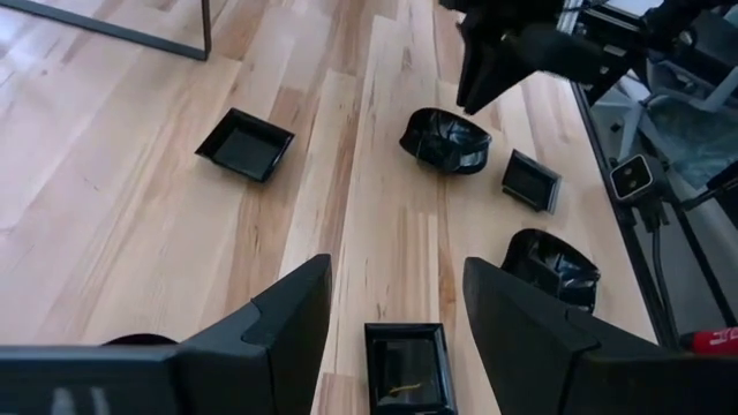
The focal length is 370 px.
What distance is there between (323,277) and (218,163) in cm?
25.0

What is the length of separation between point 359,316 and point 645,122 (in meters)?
2.446

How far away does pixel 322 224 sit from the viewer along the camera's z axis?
31.6 cm

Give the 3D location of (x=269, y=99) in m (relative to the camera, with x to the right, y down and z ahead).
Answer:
(-0.102, -0.112, 0.374)

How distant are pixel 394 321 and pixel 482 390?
8.3 centimetres

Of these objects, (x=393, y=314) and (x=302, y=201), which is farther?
(x=302, y=201)

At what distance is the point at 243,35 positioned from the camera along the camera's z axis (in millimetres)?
414

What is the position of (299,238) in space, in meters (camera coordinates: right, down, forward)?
(-0.059, 0.022, 0.304)

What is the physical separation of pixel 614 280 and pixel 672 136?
2.262 metres

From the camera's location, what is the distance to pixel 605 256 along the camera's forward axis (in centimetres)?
39.3

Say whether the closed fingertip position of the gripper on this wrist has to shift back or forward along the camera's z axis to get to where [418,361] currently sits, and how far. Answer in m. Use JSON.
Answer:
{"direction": "forward", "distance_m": 0.156}

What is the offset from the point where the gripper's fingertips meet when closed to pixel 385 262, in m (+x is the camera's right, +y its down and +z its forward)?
(0.002, 0.024, 0.205)

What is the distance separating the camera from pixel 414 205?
0.356 m

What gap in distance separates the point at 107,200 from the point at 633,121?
2.464 metres

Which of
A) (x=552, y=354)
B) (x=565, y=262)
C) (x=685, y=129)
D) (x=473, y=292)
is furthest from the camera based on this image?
(x=685, y=129)

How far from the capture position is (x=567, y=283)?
0.325 metres

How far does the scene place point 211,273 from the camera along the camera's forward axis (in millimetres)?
269

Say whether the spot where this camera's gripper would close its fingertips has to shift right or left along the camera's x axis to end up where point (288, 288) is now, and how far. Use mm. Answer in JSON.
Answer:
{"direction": "left", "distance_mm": 28}

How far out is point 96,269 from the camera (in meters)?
0.249

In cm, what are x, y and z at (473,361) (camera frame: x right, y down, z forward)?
(8.0, 11.8, 29.1)

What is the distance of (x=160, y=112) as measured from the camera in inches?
12.95

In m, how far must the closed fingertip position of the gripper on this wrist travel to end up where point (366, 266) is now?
0.201

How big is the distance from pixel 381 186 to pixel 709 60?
1937 millimetres

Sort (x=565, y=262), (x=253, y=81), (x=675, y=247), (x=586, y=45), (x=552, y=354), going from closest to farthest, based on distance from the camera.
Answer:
(x=552, y=354)
(x=586, y=45)
(x=565, y=262)
(x=253, y=81)
(x=675, y=247)

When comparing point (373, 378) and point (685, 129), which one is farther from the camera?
point (685, 129)

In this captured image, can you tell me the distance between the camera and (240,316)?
0.220 feet

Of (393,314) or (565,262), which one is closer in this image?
(393,314)
